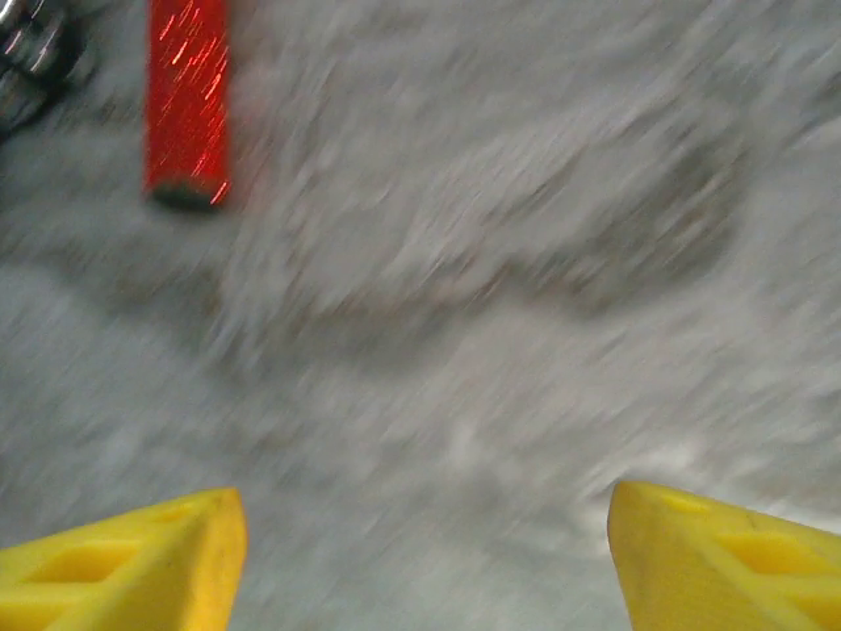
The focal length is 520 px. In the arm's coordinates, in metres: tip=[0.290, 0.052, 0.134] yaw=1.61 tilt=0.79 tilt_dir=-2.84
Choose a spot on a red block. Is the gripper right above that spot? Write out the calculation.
Red block: at (188, 38)
Spot straight below the gripper: (504, 493)
Error right in the picture ≈ -0.146 m
Error up in the picture ≈ 0.229 m
Picture right, in the arm's axes = (cos(yaw), sin(yaw)) = (cos(1.61), sin(1.61)) = (-0.039, 0.999)
Picture up, in the arm's axes = (-sin(yaw), cos(yaw)) = (-0.999, -0.039)
Move = error right × picture right + error up × picture up = -0.146 × (-0.039, 0.999) + 0.229 × (-0.999, -0.039) = (-0.223, -0.155) m
Goal = tip + move = (0.290, 0.052) + (-0.223, -0.155) = (0.067, -0.103) m
Length of the move = √((-0.223)² + (-0.155)²) = 0.272 m
Lined up (within 0.02 m)? 0.272 ≥ 0.02, so no
